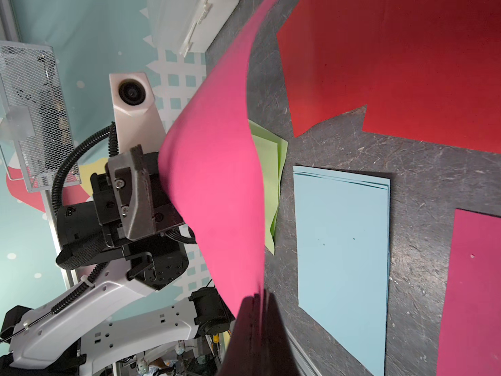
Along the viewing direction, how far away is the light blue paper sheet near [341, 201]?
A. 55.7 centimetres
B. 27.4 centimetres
B
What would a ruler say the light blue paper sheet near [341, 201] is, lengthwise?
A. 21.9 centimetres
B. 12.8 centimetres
A
